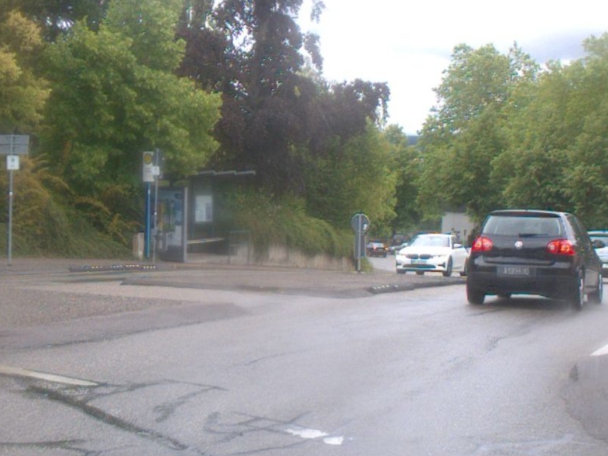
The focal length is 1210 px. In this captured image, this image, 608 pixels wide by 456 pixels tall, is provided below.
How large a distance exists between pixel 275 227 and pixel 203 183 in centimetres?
338

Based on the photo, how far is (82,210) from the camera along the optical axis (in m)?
37.5

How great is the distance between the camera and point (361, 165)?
58027 mm

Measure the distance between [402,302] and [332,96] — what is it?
31.7 metres

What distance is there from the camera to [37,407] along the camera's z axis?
323 inches

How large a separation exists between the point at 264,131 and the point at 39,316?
32793 millimetres

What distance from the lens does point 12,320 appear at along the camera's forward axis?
12957mm

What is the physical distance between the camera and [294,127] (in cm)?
4552

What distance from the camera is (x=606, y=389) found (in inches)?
359

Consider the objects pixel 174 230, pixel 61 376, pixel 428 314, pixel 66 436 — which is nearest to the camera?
pixel 66 436

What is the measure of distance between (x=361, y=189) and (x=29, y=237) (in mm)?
26295

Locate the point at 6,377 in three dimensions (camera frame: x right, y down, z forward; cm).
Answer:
(-232, 112, 934)

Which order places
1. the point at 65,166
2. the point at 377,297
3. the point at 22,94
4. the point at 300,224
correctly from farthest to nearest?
the point at 300,224 > the point at 65,166 > the point at 22,94 > the point at 377,297

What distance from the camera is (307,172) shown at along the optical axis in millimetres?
54740

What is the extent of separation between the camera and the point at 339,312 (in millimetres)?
16380

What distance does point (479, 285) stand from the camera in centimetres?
1858

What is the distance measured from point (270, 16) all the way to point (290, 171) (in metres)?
5.92

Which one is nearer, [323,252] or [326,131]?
[326,131]

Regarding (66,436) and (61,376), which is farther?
(61,376)

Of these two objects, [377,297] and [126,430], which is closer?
[126,430]

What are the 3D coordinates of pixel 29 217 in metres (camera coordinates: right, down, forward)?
(-7.51, -0.26, 32.67)

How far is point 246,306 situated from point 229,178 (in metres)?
29.6

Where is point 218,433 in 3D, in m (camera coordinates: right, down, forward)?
(-0.53, 1.21, 7.53)
